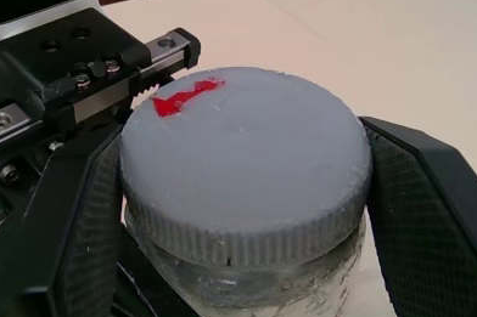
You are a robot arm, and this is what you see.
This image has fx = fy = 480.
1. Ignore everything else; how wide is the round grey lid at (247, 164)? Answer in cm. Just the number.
4.5
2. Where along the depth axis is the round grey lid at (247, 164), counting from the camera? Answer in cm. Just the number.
8.5
